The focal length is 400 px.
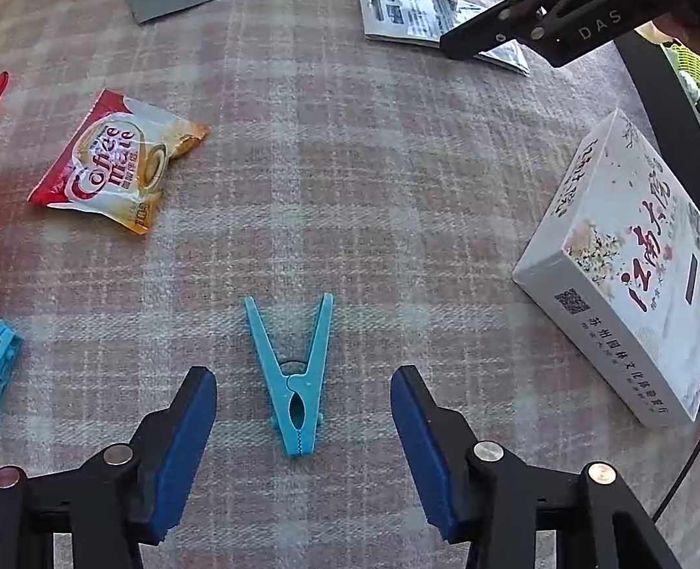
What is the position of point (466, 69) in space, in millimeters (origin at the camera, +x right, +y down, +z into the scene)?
(67, -117, 194)

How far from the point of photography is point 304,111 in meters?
0.163

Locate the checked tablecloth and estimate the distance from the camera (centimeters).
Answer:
(312, 152), 15.8 centimeters

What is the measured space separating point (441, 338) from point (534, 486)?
0.083 metres

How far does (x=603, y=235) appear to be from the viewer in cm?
13.7

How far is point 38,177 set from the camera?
0.130m

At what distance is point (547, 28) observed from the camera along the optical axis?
0.122 metres

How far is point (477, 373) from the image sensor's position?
149mm

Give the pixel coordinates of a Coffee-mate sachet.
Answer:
(115,159)

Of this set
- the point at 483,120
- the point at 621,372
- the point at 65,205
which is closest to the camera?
the point at 65,205

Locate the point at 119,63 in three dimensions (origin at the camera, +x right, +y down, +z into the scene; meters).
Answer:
(-0.111, -0.109, 0.151)

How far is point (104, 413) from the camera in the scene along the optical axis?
11.6cm

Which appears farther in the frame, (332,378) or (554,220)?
(554,220)

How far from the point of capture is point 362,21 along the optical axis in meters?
0.185

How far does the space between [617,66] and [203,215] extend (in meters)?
0.343

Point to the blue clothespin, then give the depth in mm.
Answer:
(292, 382), 123 mm

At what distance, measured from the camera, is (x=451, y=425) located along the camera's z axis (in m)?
0.089

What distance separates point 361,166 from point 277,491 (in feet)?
0.422

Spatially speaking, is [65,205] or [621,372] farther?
[621,372]

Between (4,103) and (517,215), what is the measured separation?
0.263m
